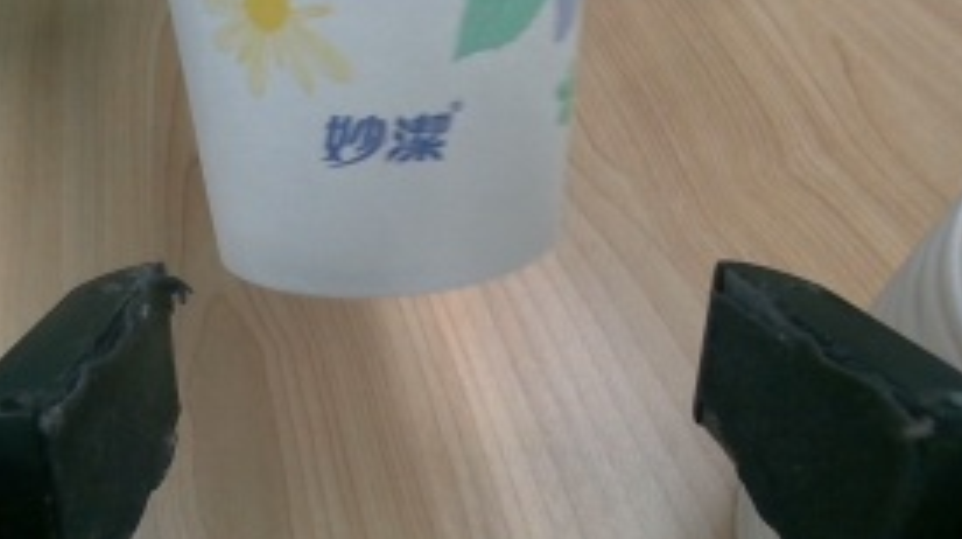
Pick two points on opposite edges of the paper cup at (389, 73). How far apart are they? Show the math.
Real size ≈ 5.4 cm
Opposite edges: (187, 73), (571, 73)
Size in the image = 571 - 187 = 384 px
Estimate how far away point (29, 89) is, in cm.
29.2
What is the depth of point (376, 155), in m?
0.101
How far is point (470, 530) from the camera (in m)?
0.178
